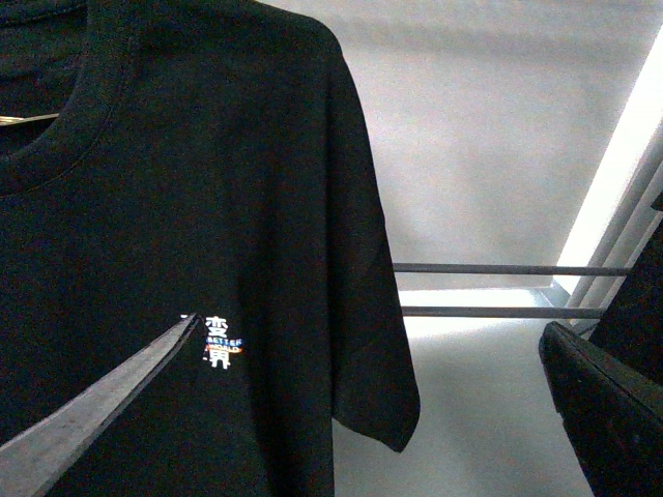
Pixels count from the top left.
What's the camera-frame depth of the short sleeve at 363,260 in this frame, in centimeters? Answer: about 30.8 centimeters
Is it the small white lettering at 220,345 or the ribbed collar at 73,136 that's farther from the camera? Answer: the small white lettering
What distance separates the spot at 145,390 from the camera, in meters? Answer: about 0.073 meters
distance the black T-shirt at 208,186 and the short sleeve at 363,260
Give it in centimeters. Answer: about 12.2 centimeters
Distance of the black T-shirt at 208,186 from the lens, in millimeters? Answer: about 252 millimeters
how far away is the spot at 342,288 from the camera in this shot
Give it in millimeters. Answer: about 314 millimeters
